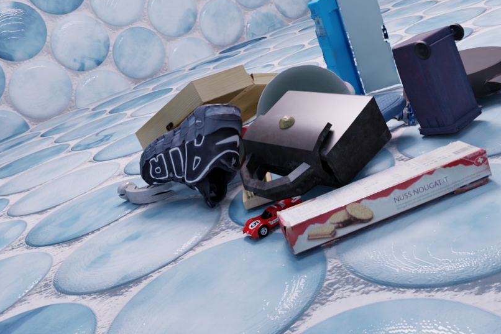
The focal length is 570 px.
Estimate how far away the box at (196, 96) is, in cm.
113.2
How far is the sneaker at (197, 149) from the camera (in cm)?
98.0
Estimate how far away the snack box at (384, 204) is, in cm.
73.6
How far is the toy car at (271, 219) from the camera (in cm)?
80.4
